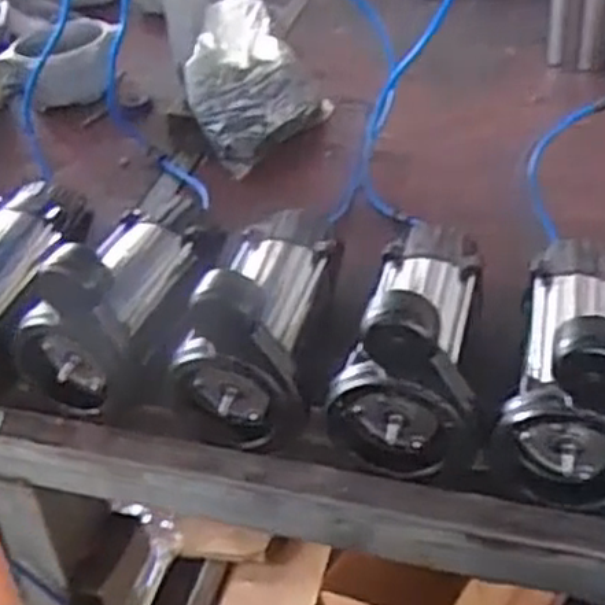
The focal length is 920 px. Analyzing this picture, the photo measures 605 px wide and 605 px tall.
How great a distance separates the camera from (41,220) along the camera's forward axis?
91.4cm

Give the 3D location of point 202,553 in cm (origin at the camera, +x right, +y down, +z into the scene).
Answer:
(-15.4, 37.9, 145.2)

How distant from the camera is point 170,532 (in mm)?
1457

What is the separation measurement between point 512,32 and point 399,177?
1.220ft

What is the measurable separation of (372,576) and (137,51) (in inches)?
35.81

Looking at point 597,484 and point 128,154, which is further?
point 128,154

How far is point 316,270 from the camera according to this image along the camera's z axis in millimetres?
848

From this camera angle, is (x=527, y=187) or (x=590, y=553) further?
(x=527, y=187)

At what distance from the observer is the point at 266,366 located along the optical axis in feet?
2.356

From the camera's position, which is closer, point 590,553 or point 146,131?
point 590,553

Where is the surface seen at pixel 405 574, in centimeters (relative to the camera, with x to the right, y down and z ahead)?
(11.7, 31.0, 111.6)

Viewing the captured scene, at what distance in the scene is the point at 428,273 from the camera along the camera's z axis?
830mm

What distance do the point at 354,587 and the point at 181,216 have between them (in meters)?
0.530

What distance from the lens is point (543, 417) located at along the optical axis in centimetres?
67.5

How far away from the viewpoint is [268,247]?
858 millimetres

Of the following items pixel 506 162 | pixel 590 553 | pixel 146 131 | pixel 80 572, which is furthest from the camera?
pixel 146 131

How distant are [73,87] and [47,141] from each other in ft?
0.275

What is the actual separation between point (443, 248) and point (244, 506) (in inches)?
10.95

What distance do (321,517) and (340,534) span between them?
0.83 inches

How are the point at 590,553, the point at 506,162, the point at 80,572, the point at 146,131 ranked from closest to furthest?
the point at 590,553 < the point at 80,572 < the point at 506,162 < the point at 146,131

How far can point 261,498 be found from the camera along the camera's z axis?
2.495ft

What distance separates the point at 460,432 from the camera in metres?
0.729

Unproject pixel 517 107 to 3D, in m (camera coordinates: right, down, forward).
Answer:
(0.273, -0.247, 1.166)
